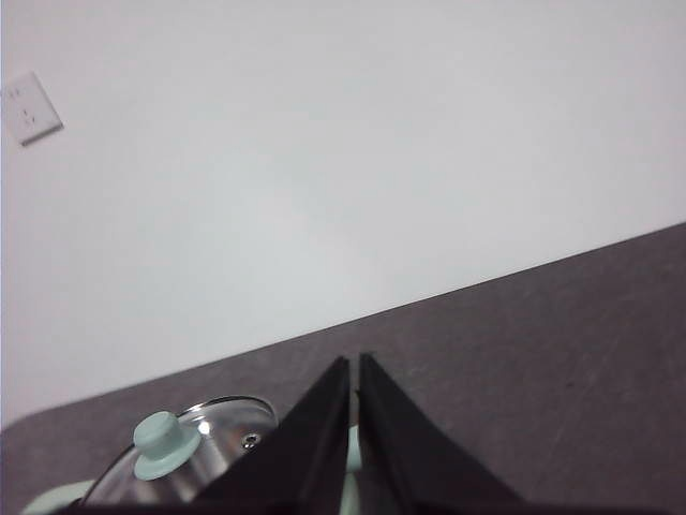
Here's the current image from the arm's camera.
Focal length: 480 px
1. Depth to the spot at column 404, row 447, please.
About 3.1 inches.
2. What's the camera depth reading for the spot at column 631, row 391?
Around 17.9 inches.
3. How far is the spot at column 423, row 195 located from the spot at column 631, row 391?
Straight line: 15.5 inches.
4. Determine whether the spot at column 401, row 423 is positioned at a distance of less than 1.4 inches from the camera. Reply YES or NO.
NO
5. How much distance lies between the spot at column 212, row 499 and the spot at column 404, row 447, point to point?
About 1.2 inches, straight-line.
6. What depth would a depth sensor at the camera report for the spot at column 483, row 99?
It's about 27.1 inches away.
